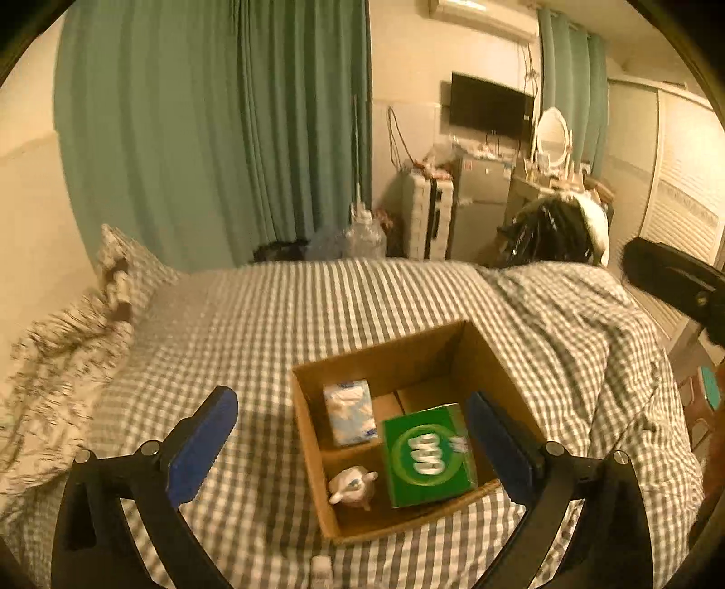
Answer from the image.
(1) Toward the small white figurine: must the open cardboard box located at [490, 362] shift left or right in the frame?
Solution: Left.
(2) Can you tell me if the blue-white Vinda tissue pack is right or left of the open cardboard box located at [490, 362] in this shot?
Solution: Left.
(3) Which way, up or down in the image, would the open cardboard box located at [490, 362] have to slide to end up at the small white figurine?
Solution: Down.
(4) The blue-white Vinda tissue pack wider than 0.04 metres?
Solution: Yes.
